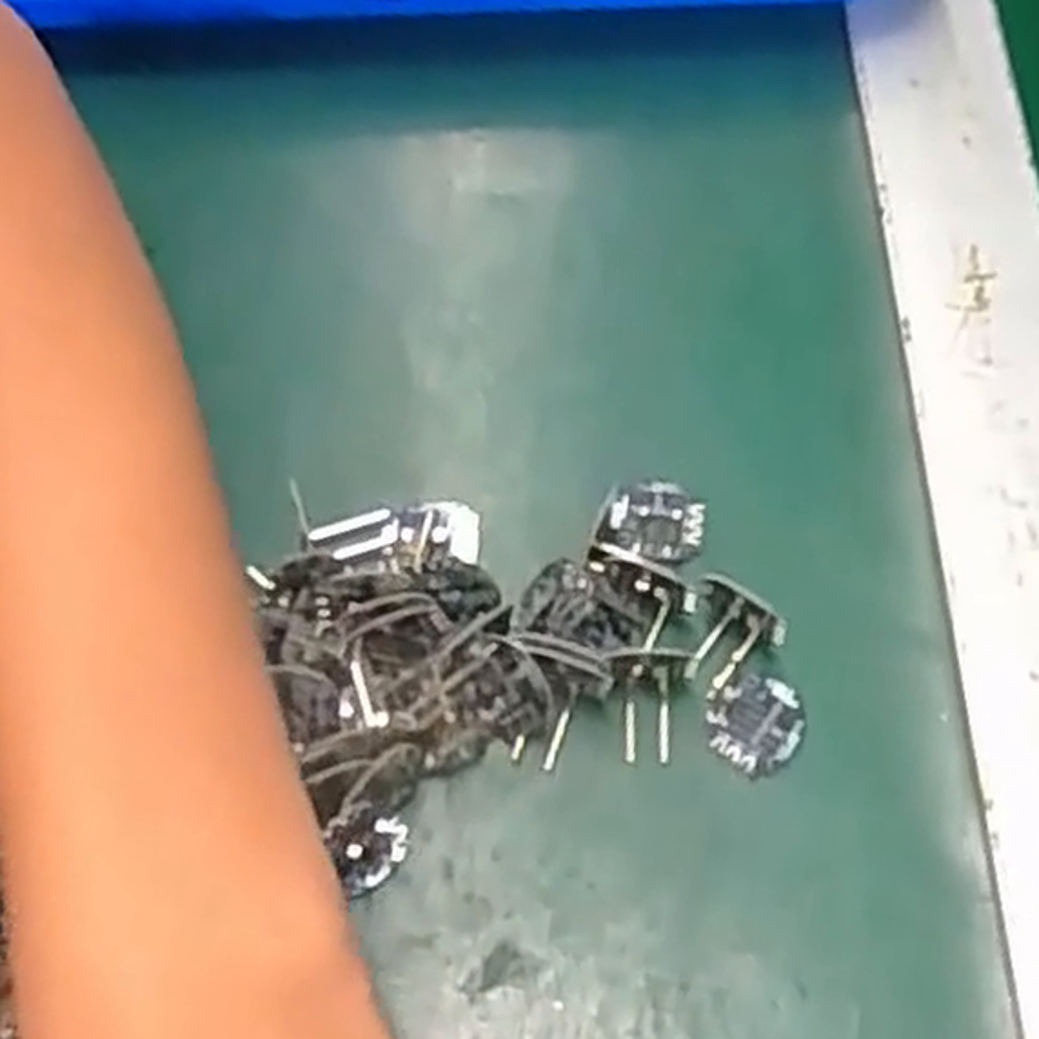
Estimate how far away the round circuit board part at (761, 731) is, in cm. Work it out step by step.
Edges: (754, 670), (754, 779)
True size ≈ 2.6 cm
Apparent size = 779 - 670 = 109 px
Focal length ≈ 1430 px
Distance = focal length * true size / apparent size = 1430 * 2.6 / 109 = 34.1 cm
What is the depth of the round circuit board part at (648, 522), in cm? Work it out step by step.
Edges: (595, 524), (705, 524)
True size ≈ 2.8 cm
Apparent size = 705 - 595 = 110 px
Distance = focal length * true size / apparent size = 1430 * 2.8 / 110 = 36.4 cm
